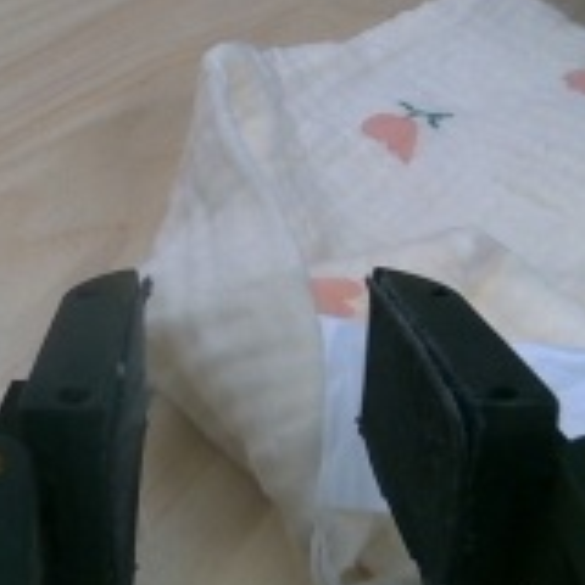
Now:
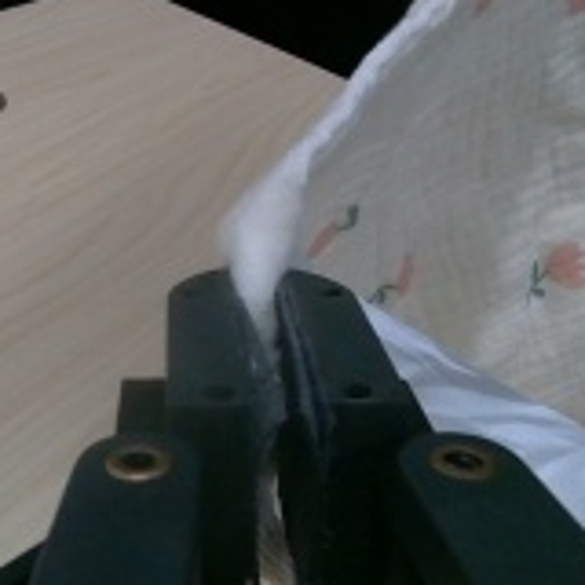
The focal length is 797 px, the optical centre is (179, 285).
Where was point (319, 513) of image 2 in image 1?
on the gripper
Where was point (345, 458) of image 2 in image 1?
on the gripper
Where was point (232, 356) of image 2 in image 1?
on the gripper
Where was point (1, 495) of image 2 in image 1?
out of view
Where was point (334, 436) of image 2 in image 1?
on the gripper
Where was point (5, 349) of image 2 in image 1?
out of view
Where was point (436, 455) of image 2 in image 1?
on the gripper
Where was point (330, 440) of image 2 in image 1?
on the gripper
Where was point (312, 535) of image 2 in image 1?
on the gripper
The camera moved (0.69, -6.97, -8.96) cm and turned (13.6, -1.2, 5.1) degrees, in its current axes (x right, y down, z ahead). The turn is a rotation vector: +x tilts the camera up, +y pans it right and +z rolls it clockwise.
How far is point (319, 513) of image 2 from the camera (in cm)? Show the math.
In image 1: it moves with the camera, so can't triangulate
Estimated depth ≈ 7.6 cm
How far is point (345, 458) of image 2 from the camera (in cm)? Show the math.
In image 1: it moves with the camera, so can't triangulate
Estimated depth ≈ 7.5 cm
